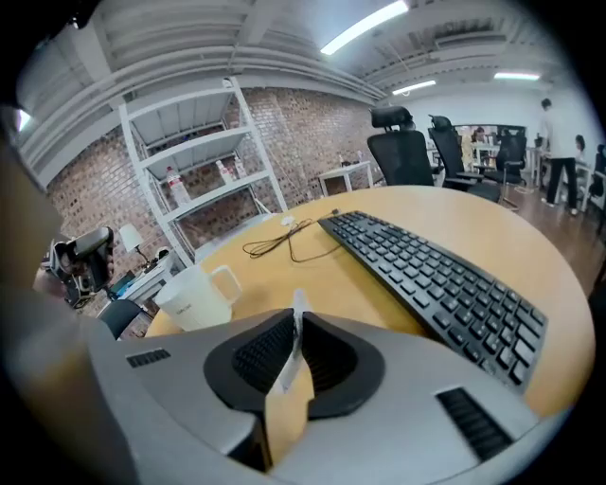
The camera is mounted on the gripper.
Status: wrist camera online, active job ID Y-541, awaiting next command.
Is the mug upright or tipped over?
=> Upright
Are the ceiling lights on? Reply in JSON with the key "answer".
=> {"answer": "yes"}
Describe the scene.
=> A gripper reaches over a rounded wooden table holding a black keyboard, a thin dark cable and a white mug. Behind it are a white shelving unit against a brick wall and several black office chairs. A few people are in the background on the right.
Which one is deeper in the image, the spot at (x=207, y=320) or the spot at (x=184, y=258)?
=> spot at (x=184, y=258)
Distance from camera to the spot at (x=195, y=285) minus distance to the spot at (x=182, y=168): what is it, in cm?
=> -88.3
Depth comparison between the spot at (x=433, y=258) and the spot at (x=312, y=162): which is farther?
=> spot at (x=312, y=162)
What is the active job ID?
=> The active job ID is Y-541.
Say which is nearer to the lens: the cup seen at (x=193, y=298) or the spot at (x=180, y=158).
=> cup seen at (x=193, y=298)
